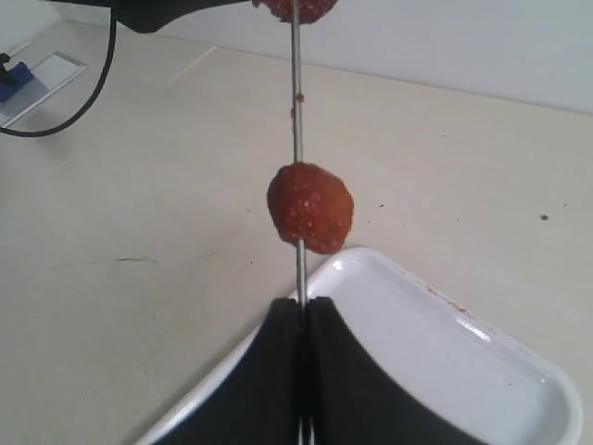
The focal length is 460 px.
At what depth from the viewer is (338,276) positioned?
1.178 ft

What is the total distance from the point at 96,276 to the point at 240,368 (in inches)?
18.63

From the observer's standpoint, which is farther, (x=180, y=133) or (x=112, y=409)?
(x=180, y=133)

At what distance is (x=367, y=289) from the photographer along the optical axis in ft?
1.118

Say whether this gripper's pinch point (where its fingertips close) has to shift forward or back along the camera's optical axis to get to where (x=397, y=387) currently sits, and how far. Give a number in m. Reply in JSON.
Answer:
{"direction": "back", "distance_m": 0.044}

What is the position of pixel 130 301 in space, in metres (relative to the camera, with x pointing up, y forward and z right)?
(-0.096, 0.451, -0.162)

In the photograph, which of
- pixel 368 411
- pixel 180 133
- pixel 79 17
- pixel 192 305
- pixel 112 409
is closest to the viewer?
pixel 368 411

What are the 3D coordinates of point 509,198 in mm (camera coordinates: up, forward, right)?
(4, 348, 162)

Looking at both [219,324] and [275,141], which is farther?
[275,141]

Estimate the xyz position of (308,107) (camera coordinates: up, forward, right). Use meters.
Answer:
(0.120, 0.566, 0.016)

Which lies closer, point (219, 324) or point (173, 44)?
point (219, 324)

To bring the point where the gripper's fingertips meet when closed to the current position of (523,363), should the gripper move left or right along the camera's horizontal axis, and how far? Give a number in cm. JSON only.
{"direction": "right", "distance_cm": 12.7}

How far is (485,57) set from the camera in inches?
16.31

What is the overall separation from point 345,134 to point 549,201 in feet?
0.722

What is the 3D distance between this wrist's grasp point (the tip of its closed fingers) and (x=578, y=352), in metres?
0.214

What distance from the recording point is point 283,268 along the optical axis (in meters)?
0.395

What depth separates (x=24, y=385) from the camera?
0.432m

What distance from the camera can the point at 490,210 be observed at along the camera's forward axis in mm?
347

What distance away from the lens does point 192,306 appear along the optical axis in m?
0.411

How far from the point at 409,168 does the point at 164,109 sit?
47.5 centimetres

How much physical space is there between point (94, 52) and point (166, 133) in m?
0.572

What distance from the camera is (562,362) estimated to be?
0.257 meters

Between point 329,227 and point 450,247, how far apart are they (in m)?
0.254

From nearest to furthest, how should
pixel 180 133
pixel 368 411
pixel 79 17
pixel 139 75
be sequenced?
pixel 368 411 < pixel 180 133 < pixel 139 75 < pixel 79 17

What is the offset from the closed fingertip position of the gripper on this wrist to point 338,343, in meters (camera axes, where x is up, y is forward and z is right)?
(0.006, -0.029, 0.007)

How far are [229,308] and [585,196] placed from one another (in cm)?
28.4

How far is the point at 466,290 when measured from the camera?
1.019 ft
